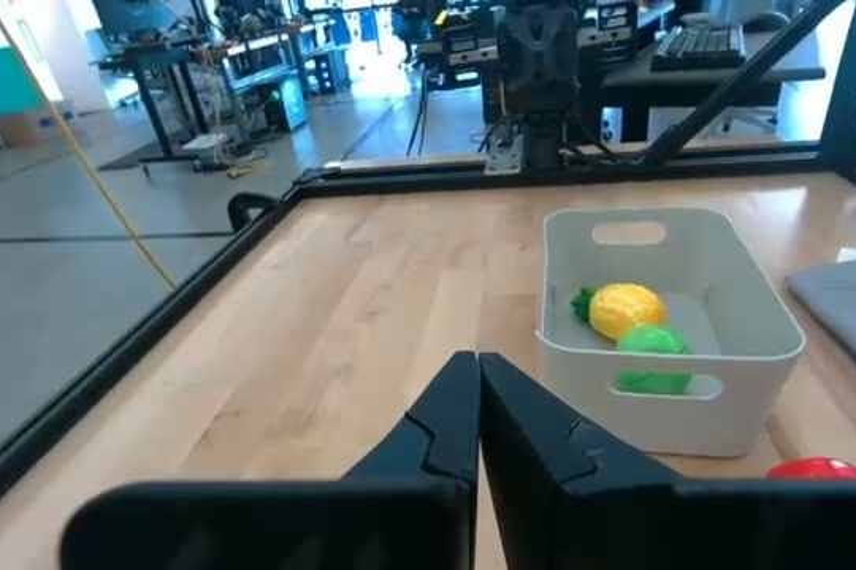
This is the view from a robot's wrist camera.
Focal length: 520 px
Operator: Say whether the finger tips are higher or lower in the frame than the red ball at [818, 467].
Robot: higher
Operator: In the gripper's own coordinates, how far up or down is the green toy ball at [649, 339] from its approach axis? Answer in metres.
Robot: 0.085 metres down
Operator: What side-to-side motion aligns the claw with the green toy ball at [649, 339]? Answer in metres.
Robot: 0.126 metres to the right
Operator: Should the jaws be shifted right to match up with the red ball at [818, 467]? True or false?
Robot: true
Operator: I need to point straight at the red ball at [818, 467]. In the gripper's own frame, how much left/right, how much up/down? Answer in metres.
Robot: 0.173 metres to the right, 0.107 metres down
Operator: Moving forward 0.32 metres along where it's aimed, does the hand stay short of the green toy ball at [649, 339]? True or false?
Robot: false
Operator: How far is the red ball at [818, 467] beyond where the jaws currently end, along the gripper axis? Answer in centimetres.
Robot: ~10.2 centimetres
